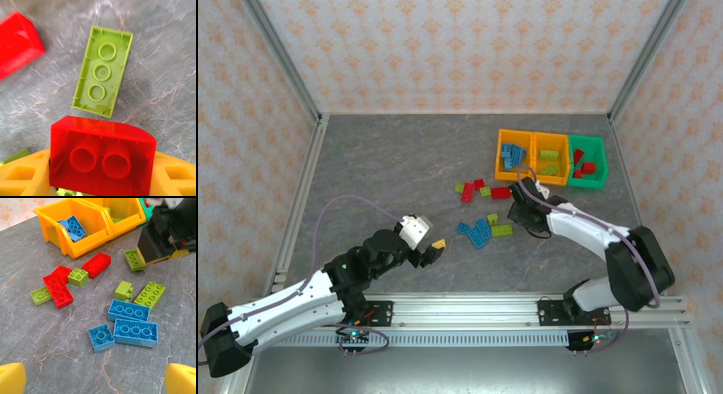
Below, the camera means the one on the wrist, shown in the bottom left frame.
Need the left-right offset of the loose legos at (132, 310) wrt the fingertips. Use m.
right 0.062 meters
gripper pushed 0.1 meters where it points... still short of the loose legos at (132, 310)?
yes
